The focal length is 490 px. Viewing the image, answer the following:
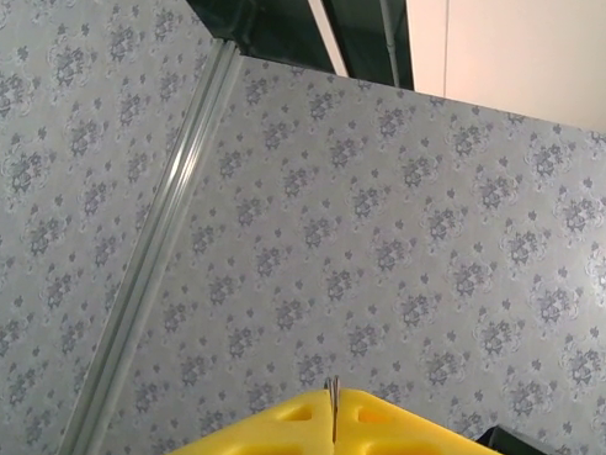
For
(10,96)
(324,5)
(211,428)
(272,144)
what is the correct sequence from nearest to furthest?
1. (10,96)
2. (211,428)
3. (272,144)
4. (324,5)

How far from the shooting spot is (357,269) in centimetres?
71.1

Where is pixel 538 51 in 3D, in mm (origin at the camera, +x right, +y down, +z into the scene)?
(1170, -874, 2345)

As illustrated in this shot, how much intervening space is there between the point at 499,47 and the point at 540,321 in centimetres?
217.2

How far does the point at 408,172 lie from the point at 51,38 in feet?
1.580

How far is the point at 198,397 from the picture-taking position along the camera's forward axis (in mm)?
735

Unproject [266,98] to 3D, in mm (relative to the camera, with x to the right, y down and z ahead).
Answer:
(-59, -211, 799)

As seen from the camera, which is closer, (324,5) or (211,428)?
(211,428)

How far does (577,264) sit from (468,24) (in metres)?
2.038

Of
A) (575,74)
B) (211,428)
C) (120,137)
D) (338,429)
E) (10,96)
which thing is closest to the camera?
(338,429)

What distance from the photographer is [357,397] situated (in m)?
0.085

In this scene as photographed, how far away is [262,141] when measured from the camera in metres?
0.787

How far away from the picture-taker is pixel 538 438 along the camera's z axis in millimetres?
609

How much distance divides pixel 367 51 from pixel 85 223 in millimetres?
3118

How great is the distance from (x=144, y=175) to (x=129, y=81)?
14.4 cm

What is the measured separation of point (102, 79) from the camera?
61.7 centimetres

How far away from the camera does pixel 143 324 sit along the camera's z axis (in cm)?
77.6

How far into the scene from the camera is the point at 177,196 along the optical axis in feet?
2.580

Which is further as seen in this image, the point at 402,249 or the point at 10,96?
the point at 402,249

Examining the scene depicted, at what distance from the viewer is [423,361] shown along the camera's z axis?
2.177 ft

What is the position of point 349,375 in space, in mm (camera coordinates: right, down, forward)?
(66, 212, 686)

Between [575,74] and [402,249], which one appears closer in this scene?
[402,249]

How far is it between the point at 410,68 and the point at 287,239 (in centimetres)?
289.6
